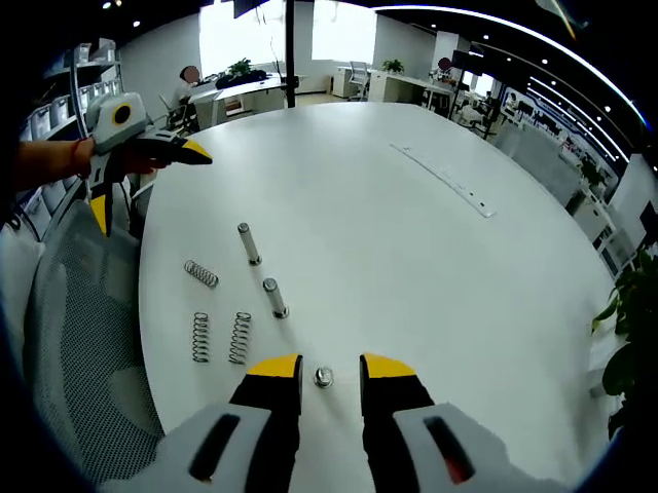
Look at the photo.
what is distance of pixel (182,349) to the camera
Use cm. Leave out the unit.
17.4
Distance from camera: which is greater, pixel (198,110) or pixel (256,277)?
pixel (198,110)
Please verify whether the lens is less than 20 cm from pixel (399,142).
no
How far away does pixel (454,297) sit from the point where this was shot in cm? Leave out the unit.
23.1
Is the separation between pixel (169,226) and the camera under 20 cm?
no
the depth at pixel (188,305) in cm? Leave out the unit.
20.6
